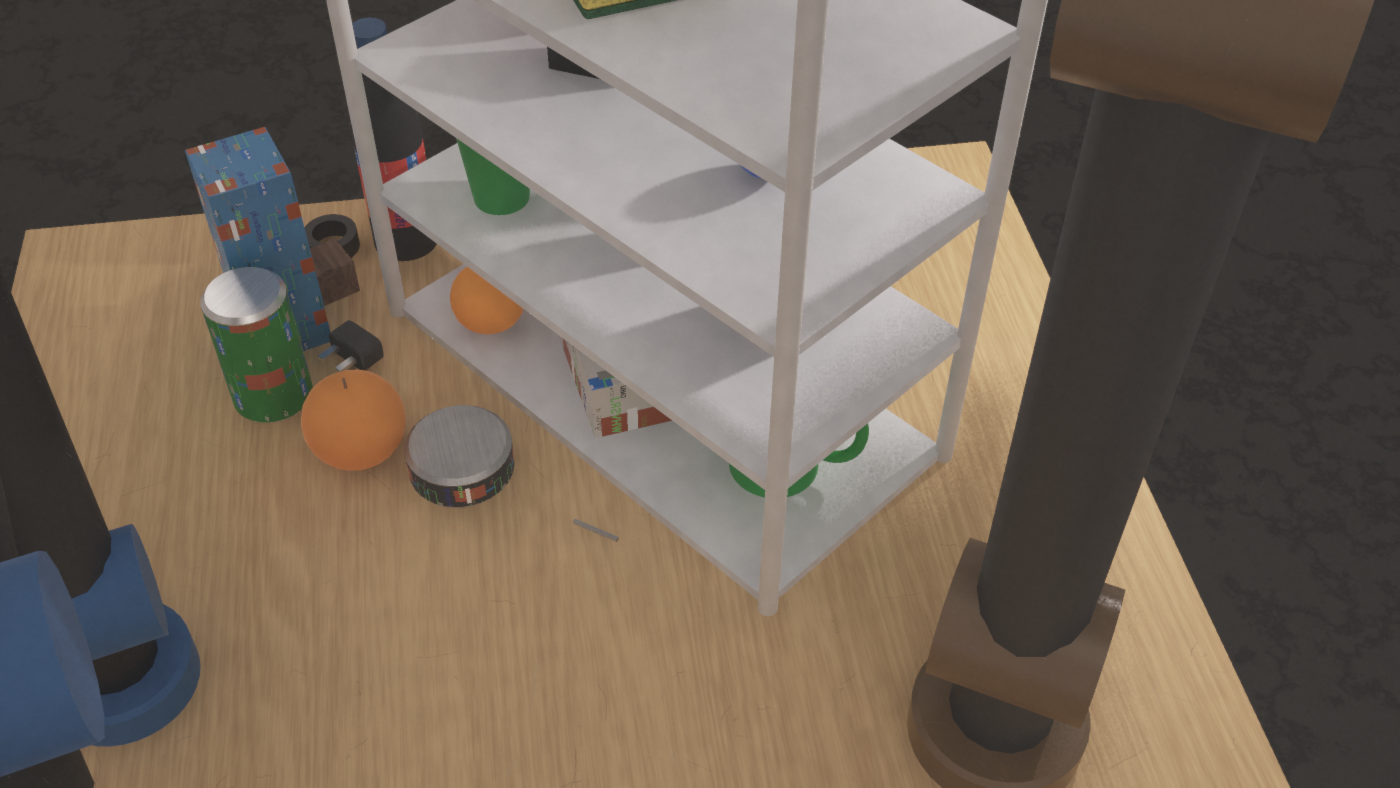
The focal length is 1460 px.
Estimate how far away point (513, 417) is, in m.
1.222
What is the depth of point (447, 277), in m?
1.324
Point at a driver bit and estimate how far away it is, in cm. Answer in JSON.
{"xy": [595, 530], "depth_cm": 113.8}
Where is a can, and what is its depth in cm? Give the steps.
Position in the image: (257, 343)
Endpoints: (234, 269), (284, 419)
Apparent span = √((284 − 234)² + (419 − 269)²) = 158 px
True span ≈ 13.1 cm
Depth = focal length × true span / apparent span = 1460 × 13.1 / 158 = 121.1 cm
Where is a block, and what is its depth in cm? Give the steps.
Position in the image: (334, 271)
Endpoints: (328, 241), (342, 297)
Apparent span = √((342 − 328)² + (297 − 241)²) = 58 px
True span ≈ 5.2 cm
Depth = focal length × true span / apparent span = 1460 × 5.2 / 58 = 130.9 cm
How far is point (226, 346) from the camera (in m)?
1.147
